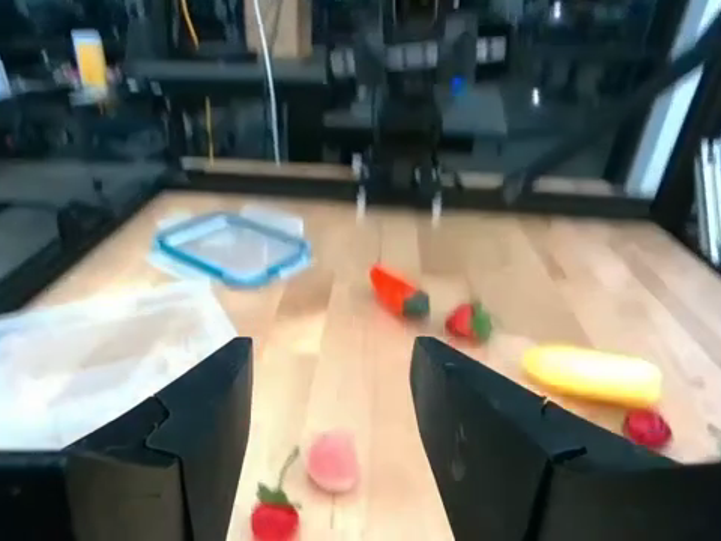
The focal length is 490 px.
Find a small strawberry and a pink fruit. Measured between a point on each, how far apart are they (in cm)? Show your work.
Small strawberry: pixel (275, 517), depth ≈ 26.2 cm
Pink fruit: pixel (332, 471), depth ≈ 28.6 cm
Gap in the image plane ≈ 3.6 cm
Depth gap = 28.6 − 26.2 = 2.4 cm
Straight-line distance = √(gap in the image plane² + depth gap²) = √(3.6² + 2.4²) = 4.3 cm
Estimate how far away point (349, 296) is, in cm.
49.6
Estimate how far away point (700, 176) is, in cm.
60.2
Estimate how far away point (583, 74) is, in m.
3.101
